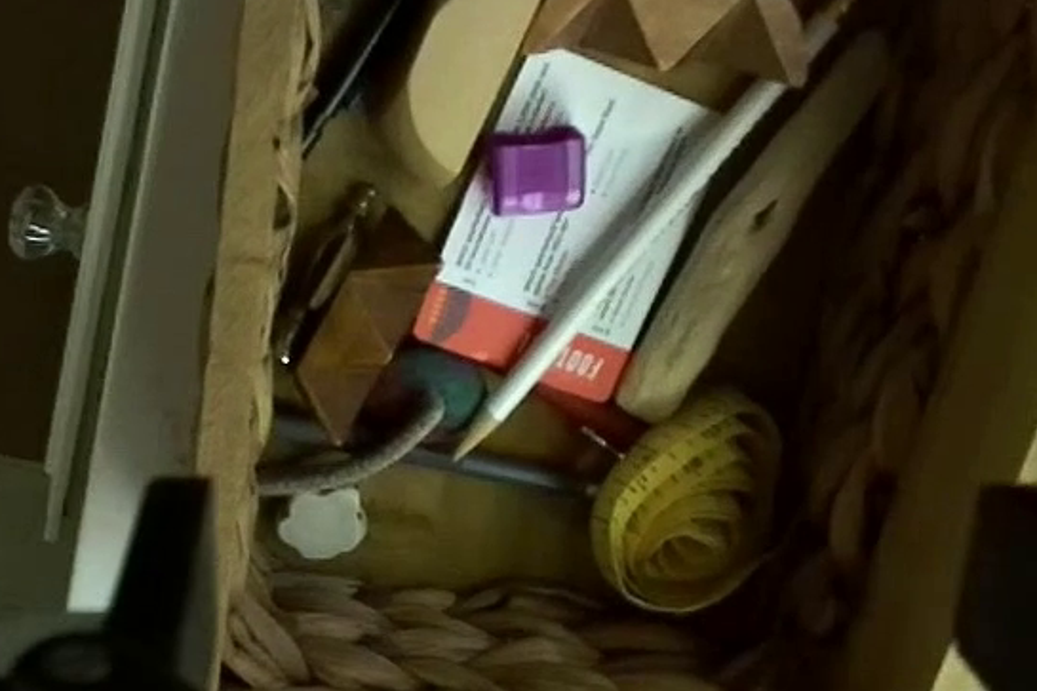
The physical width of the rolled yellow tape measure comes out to 7.0 cm.
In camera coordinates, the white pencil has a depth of 39.8 cm.
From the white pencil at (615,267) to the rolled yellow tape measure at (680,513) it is 7.9 cm.
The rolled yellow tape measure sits 42.0 cm from the camera.
